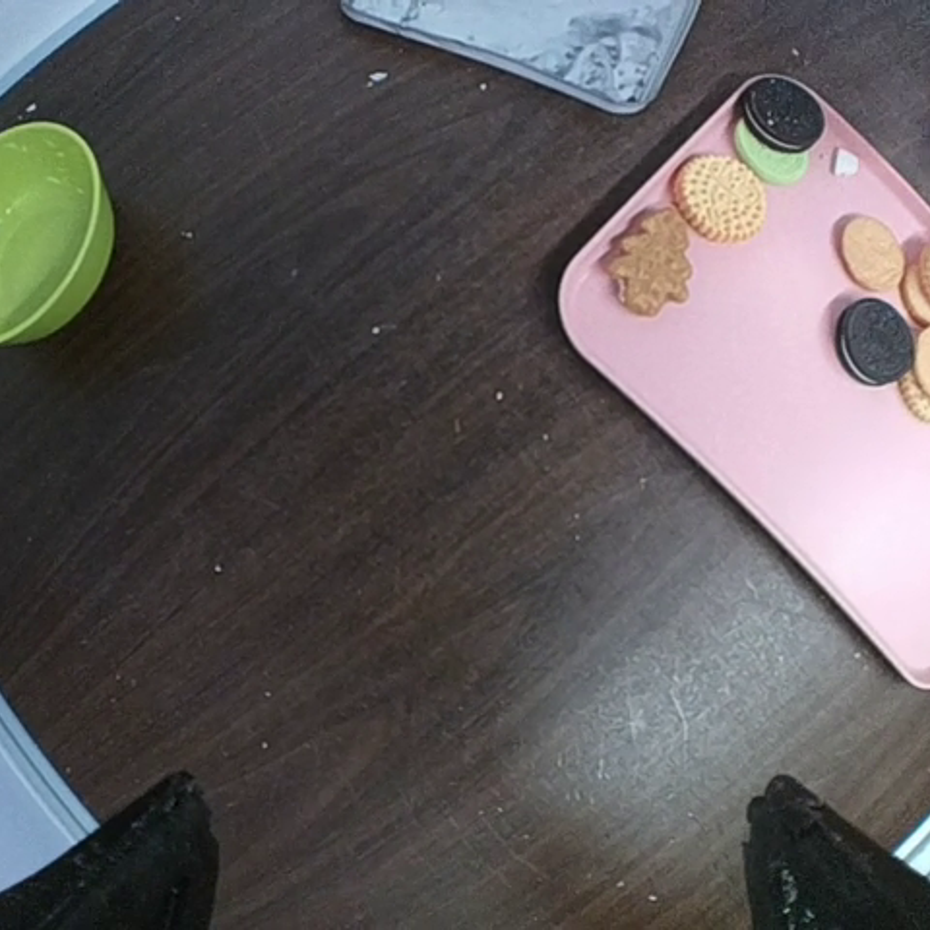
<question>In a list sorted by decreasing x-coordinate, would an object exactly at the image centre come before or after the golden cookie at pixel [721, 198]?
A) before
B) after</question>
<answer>B</answer>
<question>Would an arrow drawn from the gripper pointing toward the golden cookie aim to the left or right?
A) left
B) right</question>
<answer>B</answer>
